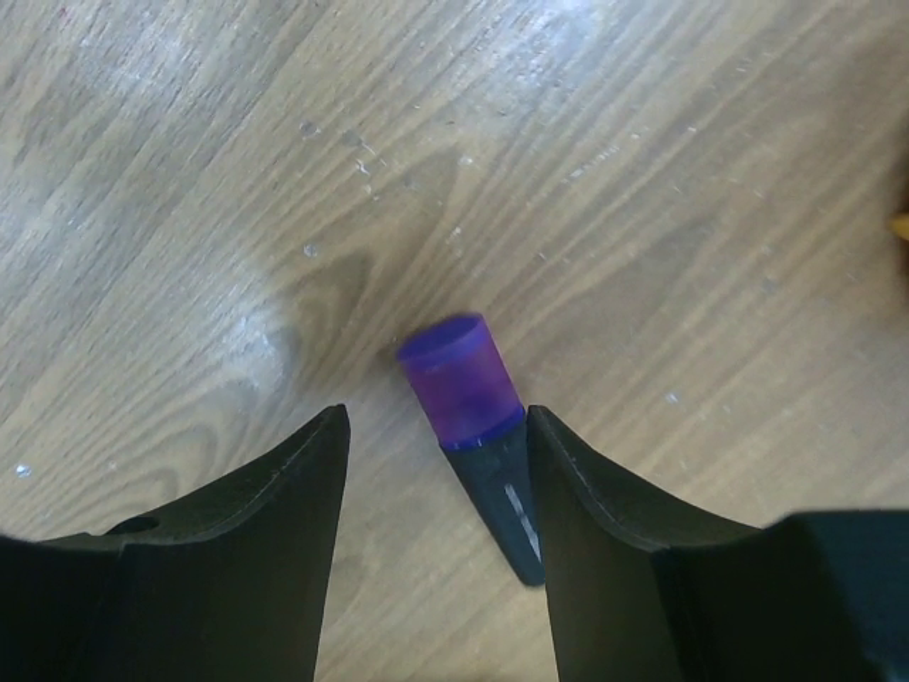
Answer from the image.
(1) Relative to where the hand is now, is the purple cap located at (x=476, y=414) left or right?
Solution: right
